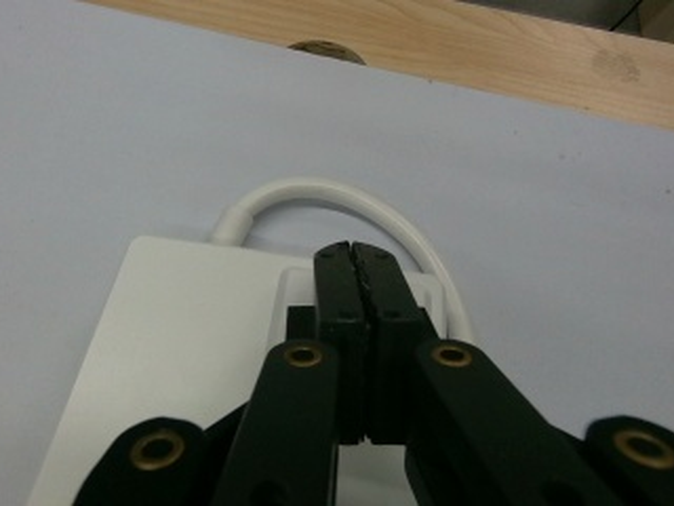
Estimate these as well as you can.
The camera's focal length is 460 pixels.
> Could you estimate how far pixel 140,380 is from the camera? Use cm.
About 10.3cm
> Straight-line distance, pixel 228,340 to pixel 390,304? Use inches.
About 1.9in
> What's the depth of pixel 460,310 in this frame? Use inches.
About 5.5in
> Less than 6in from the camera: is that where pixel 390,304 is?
Yes
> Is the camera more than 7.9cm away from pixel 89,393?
Yes
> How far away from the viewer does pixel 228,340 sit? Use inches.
About 4.3in
